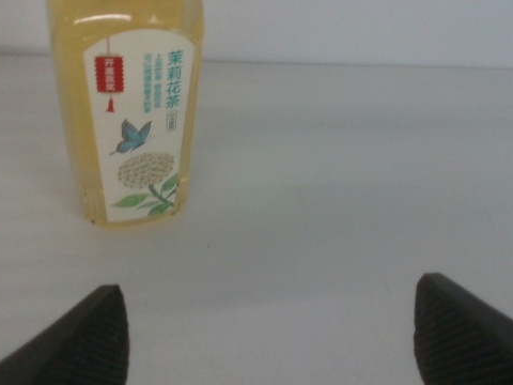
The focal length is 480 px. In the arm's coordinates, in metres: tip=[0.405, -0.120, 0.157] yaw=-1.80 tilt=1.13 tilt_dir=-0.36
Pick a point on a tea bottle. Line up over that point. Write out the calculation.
Tea bottle: pixel (136, 118)
Where the gripper would land: below the image
Gap right in the image ≈ -0.050 m
Gap up in the image ≈ 0.122 m
Image right, in the arm's axes = (cos(yaw), sin(yaw)) = (cos(-1.80), sin(-1.80)) = (-0.227, -0.974)
Image up, in the arm's axes = (-sin(yaw), cos(yaw)) = (0.974, -0.227)
Move = gap right × image right + gap up × image up = -0.050 × (-0.227, -0.974) + 0.122 × (0.974, -0.227) = (0.130, 0.021) m
Goal = tip + move = (0.405, -0.120) + (0.130, 0.021) = (0.535, -0.099) m
Distance to move = √(0.130² + 0.021²) = 0.132 m
Already lined up (within 0.02 m)? 0.132 ≥ 0.02, so no
